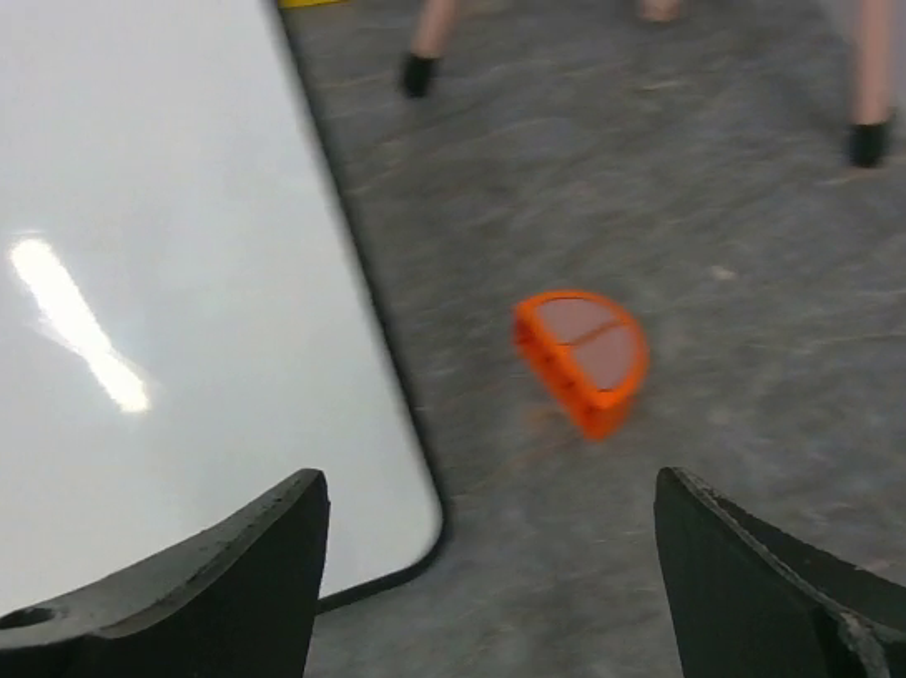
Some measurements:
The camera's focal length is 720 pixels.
How much approach distance remains between the fingertips and the whiteboard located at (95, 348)? Use inches. Return JSON.
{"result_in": 2.7}
How far does the orange half-round block sit from the gripper fingertips? Use inches. Return JSON.
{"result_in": 6.5}
What's the lateral misalignment of the whiteboard relative to the jaws? Use inches. Return JSON. Count right as positive.
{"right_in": -4.8}
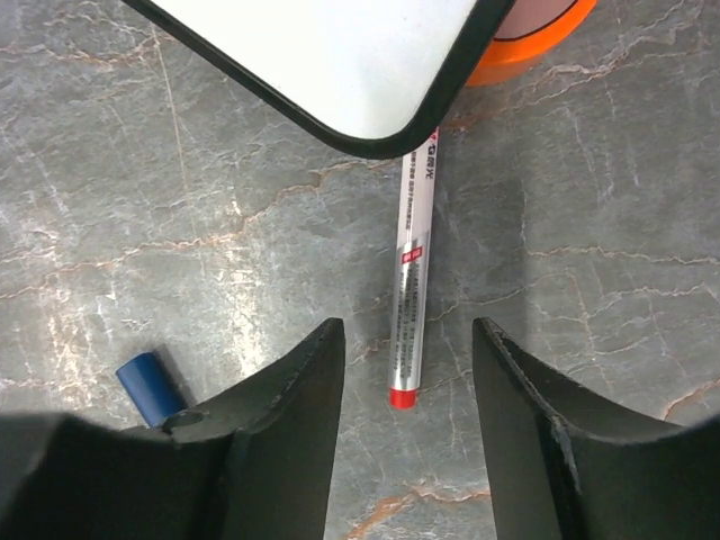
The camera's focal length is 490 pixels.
How much approach distance remains between the fingertips and the slim white red-ended marker? Use inches. Return JSON.
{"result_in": 1.3}
How far does the orange puck sit from the gripper fingertips? Use inches. Return JSON.
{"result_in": 3.5}
What's the lateral misalignment of the slim white red-ended marker relative to the jaws? Use inches. Return JSON. Positive means right.
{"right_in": 0.1}
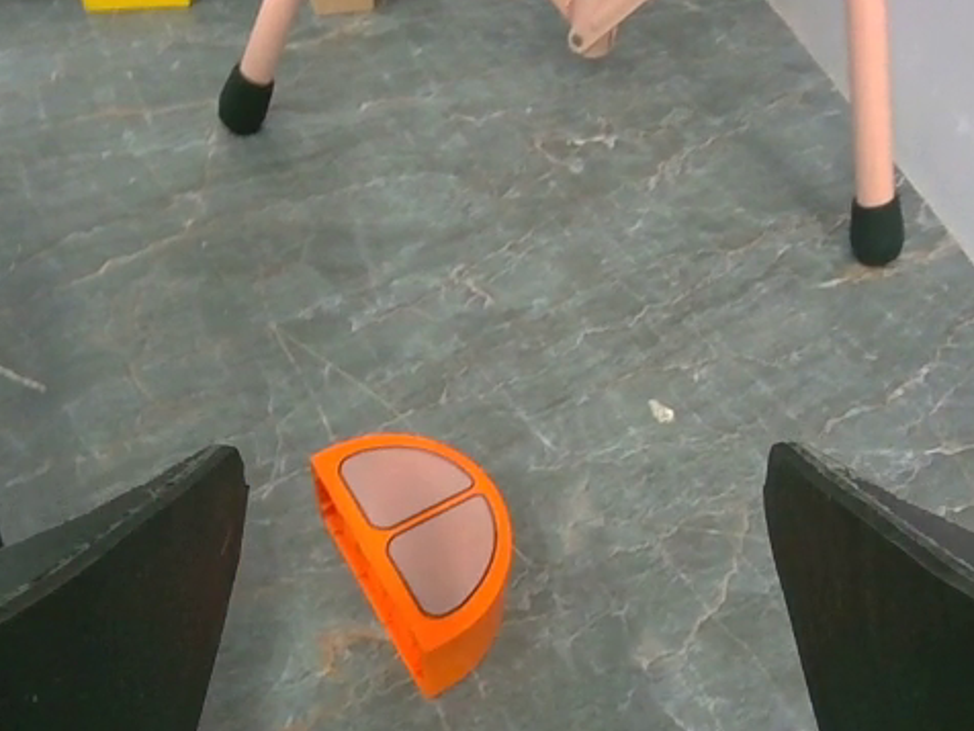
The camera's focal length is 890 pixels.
How much approach distance remains between the fingertips and the orange half-round block? Use inches. Return JSON.
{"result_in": 1.2}
What's the lateral misalignment of the orange half-round block relative to the jaws? Use inches. Return JSON. Use signs: + is right.
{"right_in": -1.0}
